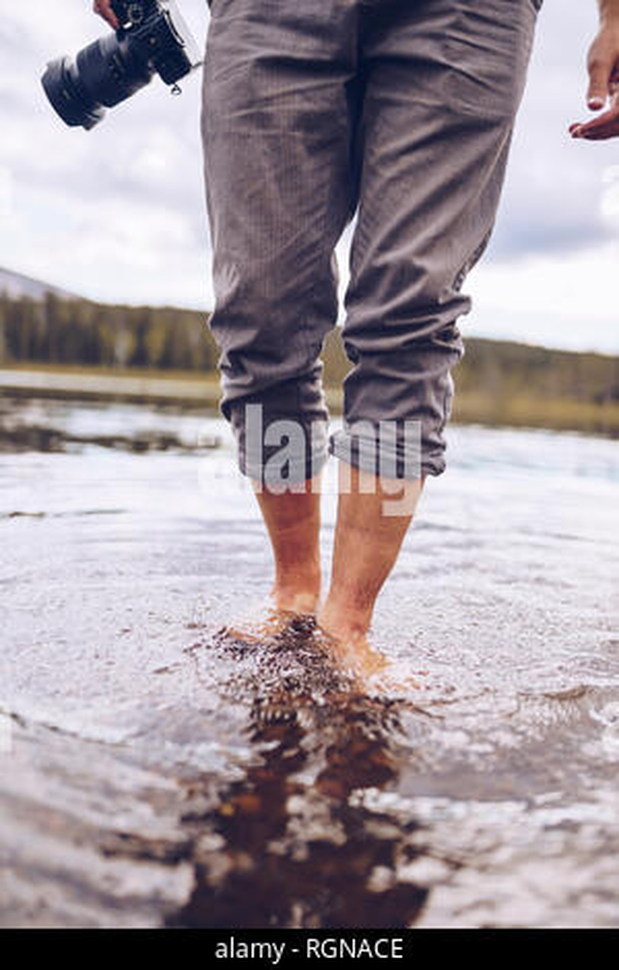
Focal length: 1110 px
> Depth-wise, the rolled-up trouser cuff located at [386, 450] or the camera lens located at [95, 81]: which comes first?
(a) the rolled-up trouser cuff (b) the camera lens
a
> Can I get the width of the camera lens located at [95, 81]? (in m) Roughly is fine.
0.1 m.
